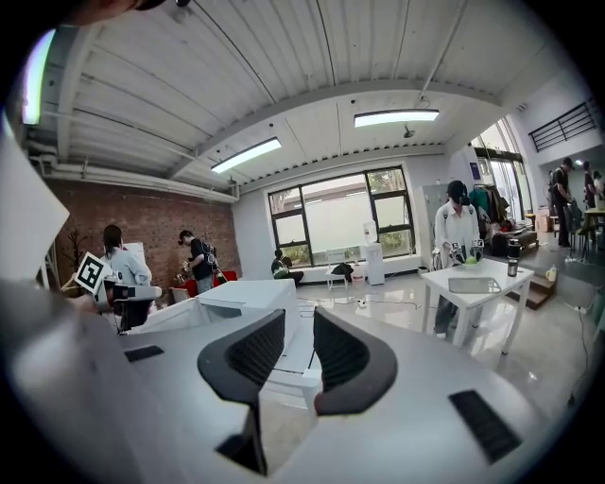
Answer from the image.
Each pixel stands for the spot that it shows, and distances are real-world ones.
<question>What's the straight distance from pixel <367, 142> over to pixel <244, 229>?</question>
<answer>3.78 metres</answer>
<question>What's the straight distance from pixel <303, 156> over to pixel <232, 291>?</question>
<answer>3.05 metres</answer>
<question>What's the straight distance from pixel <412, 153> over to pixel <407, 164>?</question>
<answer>0.29 metres</answer>
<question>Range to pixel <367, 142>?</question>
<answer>2.45 metres</answer>
